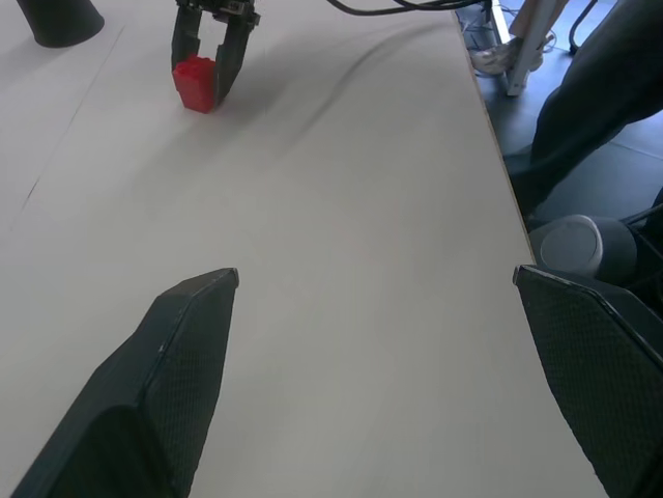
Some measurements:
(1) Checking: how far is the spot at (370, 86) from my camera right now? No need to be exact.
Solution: About 0.38 m.
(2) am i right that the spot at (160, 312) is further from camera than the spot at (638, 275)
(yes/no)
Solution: No.
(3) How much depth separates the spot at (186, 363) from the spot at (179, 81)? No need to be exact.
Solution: About 0.30 m.
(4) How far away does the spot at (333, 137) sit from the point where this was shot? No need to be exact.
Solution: About 0.34 m.
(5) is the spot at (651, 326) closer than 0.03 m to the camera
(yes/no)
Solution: No.
